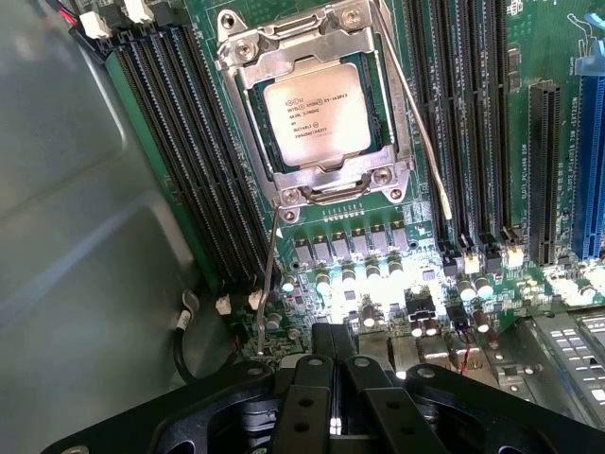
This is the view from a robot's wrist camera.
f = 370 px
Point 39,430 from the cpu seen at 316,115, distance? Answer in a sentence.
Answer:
Point 39,430 and the cpu seen at 316,115 sit about 15.5 cm from each other.
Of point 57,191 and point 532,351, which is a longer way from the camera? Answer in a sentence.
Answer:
Comparing point 532,351 and point 57,191, the more distant object is point 532,351.
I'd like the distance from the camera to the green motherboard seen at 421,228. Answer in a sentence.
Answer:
The estimated depth of the green motherboard seen at 421,228 from the camera is 19.7 cm.
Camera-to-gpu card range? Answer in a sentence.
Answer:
The camera can't see the gpu card from here.
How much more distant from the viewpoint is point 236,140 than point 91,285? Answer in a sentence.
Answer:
Along the optical axis, point 236,140 is offset behind point 91,285 by 3.6 cm.
